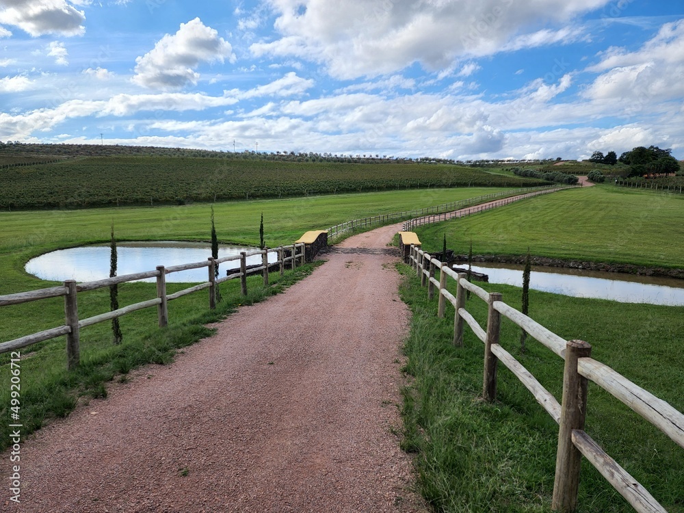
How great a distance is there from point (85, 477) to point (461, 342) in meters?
5.74

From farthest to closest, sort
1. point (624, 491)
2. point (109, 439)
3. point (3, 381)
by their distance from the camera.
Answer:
point (3, 381) → point (109, 439) → point (624, 491)

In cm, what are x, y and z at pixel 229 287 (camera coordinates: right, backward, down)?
(-466, -1720, 129)

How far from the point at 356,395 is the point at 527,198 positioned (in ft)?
207

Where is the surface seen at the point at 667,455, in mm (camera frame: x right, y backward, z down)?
(3886, -4953, 2377)

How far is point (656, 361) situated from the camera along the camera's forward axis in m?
9.68

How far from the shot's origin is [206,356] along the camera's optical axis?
684 cm

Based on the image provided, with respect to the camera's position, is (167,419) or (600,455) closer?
(600,455)

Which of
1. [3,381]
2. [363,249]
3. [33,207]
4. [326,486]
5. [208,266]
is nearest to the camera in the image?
[326,486]

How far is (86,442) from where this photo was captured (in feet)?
13.7

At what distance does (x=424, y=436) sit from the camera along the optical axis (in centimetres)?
425

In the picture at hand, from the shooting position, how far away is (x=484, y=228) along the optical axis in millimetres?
36531

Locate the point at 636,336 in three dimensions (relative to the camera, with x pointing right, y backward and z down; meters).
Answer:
(8.14, -11.48, 2.22)

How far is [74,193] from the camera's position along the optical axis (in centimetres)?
6250

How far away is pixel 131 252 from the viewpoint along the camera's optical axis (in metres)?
28.7

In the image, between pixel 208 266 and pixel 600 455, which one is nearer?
pixel 600 455

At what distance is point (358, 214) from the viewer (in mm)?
44094

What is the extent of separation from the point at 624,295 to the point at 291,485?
20.7 meters

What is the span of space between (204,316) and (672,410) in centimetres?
849

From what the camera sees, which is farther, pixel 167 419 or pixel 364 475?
pixel 167 419

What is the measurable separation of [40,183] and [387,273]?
79.6 meters

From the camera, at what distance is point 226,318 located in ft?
30.7

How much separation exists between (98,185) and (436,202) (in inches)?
2273
